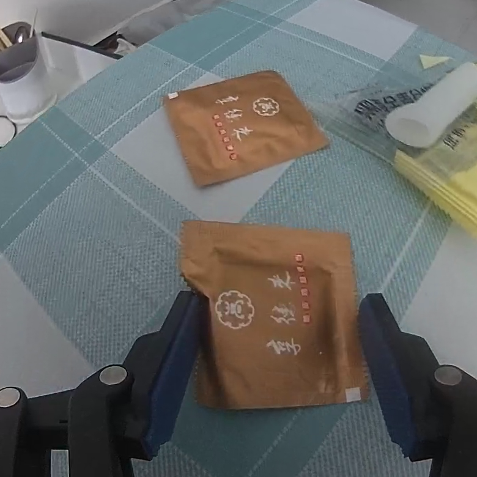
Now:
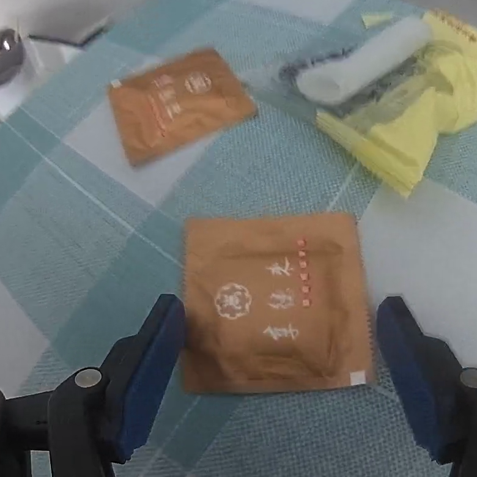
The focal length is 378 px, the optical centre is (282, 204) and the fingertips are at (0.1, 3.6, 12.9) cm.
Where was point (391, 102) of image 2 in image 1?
[465, 149]
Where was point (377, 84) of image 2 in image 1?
[450, 129]
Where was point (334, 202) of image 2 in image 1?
[409, 242]
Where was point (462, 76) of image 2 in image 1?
out of view
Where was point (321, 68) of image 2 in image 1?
[402, 109]
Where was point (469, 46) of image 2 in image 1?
out of view
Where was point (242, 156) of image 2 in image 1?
[316, 188]
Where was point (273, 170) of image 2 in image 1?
[349, 206]
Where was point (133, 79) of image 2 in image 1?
[194, 94]
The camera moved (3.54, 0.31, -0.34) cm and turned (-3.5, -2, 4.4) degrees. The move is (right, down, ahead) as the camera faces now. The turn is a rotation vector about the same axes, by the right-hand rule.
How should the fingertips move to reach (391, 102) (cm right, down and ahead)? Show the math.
In image 1: (465, 149)
Lens distortion: too large to triangulate
Depth: about 14.2 cm
Right of the camera: about 4.3 cm
Down from the camera: about -4.1 cm
Offset = (right, down, depth) - fingertips = (4.3, -4.1, 14.2) - (0.1, 3.6, 12.9) = (4.2, -7.7, 1.3) cm
Is that point where the fingertips would close? no
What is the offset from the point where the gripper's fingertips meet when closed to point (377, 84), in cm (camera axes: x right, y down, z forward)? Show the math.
In image 1: (450, 129)
Lens distortion: too large to triangulate
Depth: about 14.7 cm
Right of the camera: about 3.9 cm
Down from the camera: about -5.0 cm
Offset = (right, down, depth) - fingertips = (3.9, -5.0, 14.7) - (0.1, 3.6, 12.9) = (3.8, -8.6, 1.8) cm
Is that point where the fingertips would close? no
